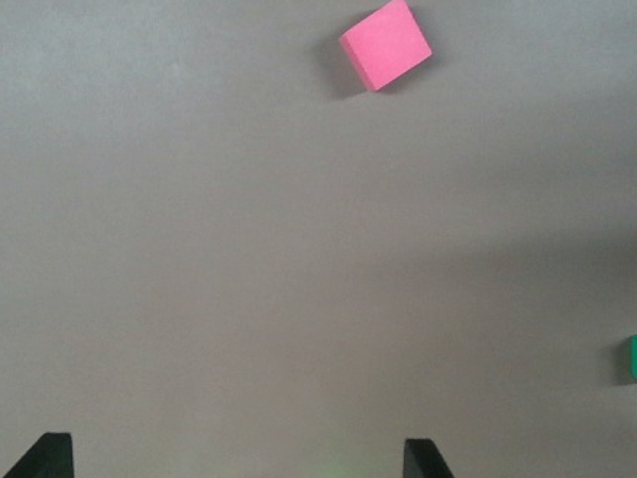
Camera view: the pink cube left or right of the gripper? right
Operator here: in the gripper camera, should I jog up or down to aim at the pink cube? up
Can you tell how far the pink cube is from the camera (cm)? approximately 50.5 centimetres
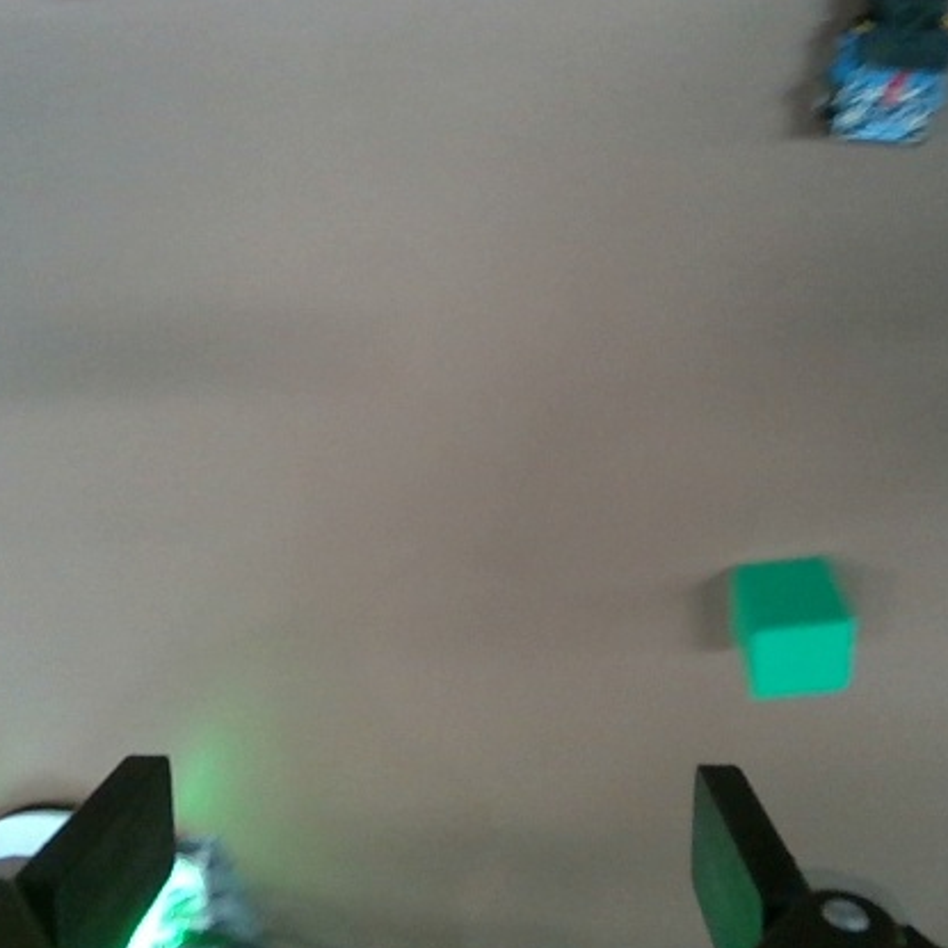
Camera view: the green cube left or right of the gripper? right
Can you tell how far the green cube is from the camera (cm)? approximately 43.3 centimetres
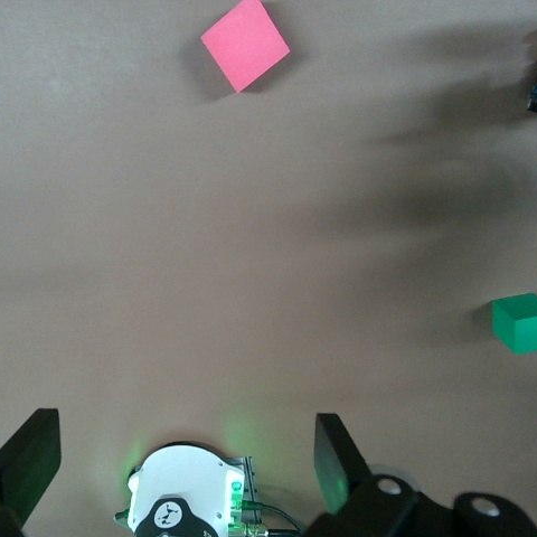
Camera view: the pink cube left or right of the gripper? right
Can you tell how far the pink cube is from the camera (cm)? approximately 38.9 centimetres
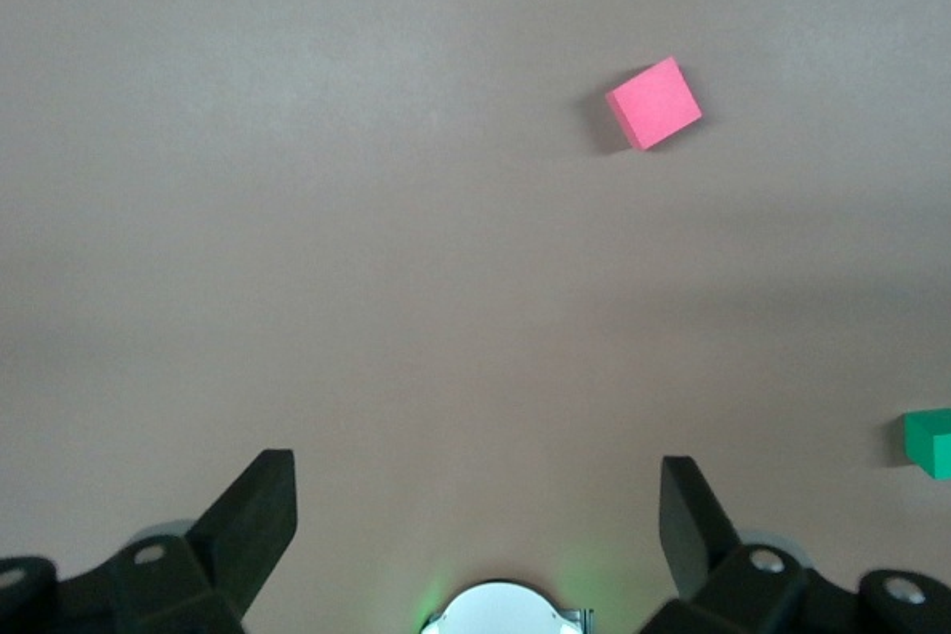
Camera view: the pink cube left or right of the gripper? right
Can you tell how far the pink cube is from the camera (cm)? approximately 54.5 centimetres
